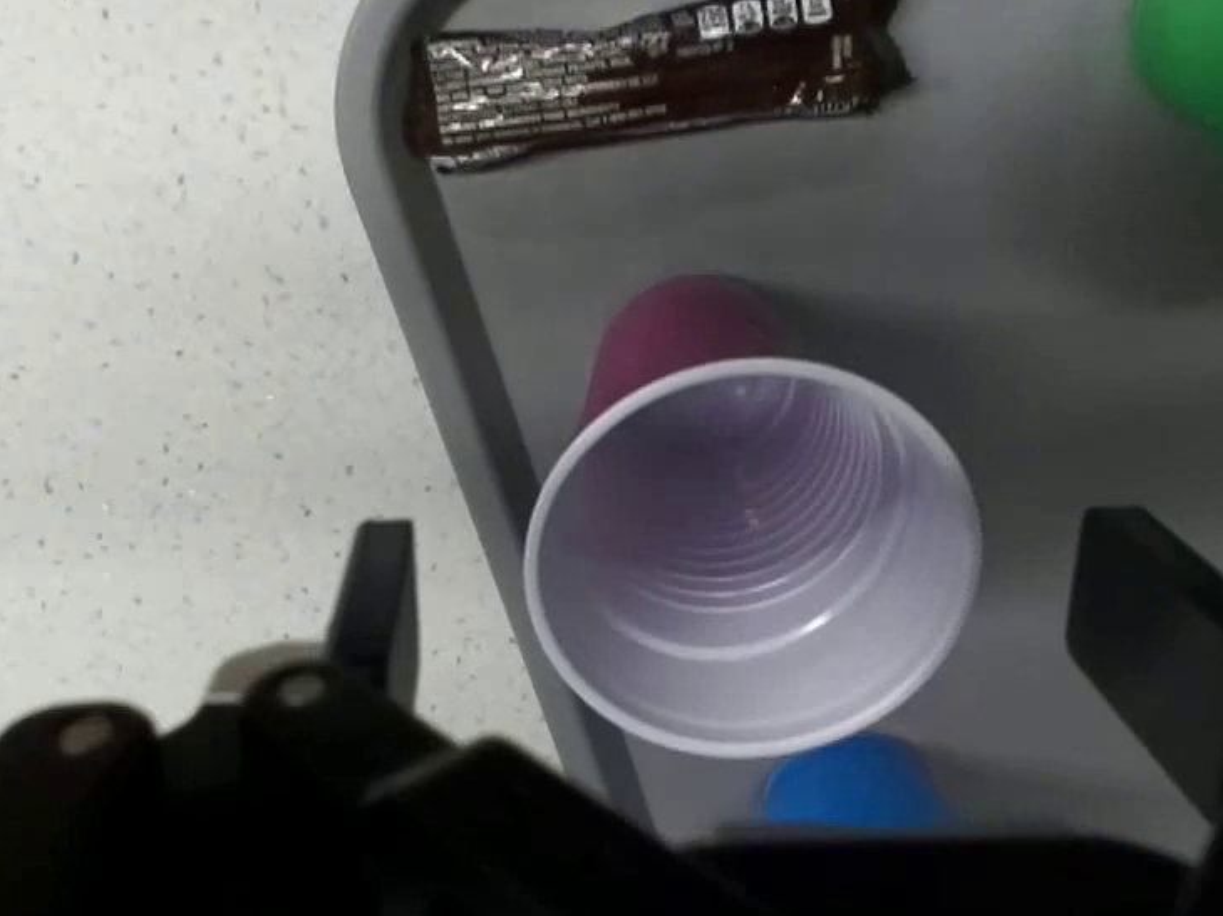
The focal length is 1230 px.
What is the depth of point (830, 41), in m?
0.307
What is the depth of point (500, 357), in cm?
35.8
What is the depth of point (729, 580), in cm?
30.4
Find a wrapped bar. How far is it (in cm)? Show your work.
Position in the image: (655, 72)
Edge pixels: (405, 110), (891, 38)
Apparent span = √((891 − 405)² + (110 − 38)²) = 491 px
True span ≈ 12.4 cm
Distance = focal length × true span / apparent span = 1230 × 12.4 / 491 = 31.1 cm
